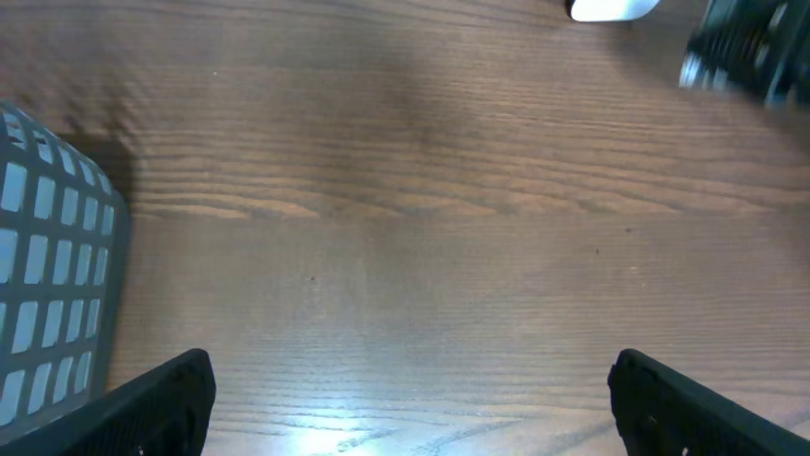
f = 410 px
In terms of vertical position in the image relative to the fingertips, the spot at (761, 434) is further down.
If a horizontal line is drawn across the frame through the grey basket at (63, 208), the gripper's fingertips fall below it.
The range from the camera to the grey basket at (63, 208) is 24.8 centimetres.
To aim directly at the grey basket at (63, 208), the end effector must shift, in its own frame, down.
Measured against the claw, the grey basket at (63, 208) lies left.
